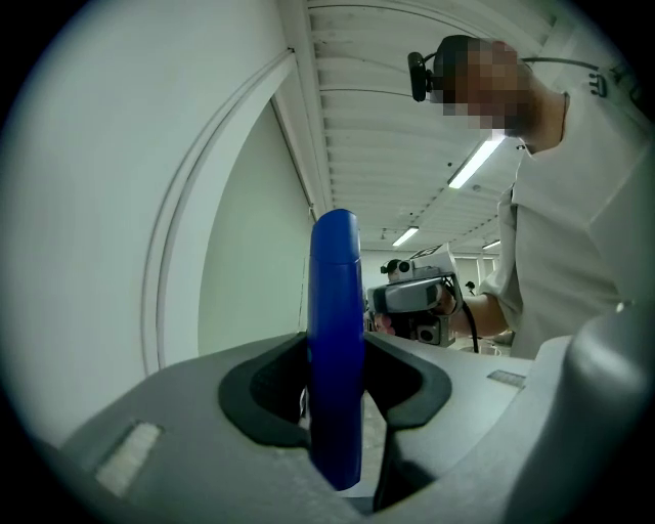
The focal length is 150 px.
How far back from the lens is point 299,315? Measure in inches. It's 75.4 in away.
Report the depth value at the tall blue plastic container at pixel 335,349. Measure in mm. Roughly 85 mm.
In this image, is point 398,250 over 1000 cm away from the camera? no
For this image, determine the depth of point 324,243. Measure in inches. Somewhere near 3.9 in.
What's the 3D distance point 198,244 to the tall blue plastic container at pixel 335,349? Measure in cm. Around 36.0 cm.
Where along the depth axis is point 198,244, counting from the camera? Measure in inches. Around 11.0 in.
